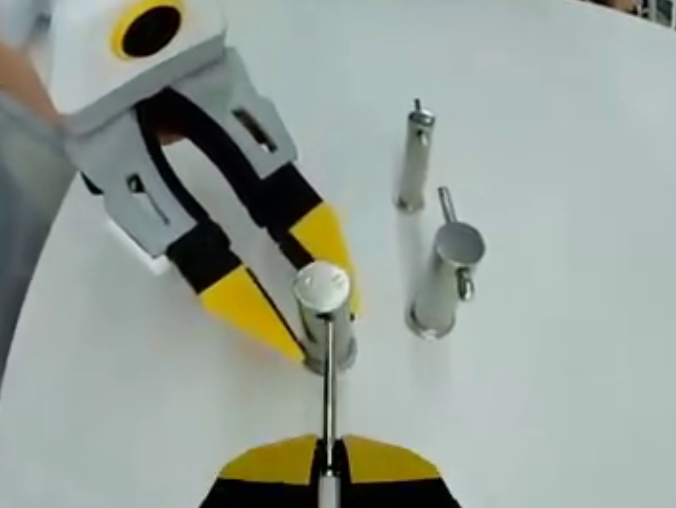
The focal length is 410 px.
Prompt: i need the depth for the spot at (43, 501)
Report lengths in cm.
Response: 13.8

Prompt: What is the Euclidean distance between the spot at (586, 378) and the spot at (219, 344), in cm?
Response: 19.1

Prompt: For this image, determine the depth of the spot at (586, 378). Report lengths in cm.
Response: 17.5

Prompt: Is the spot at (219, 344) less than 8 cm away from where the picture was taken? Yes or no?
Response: No.

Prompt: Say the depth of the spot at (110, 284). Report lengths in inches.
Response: 8.3

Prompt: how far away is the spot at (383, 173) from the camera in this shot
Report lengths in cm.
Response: 25.4

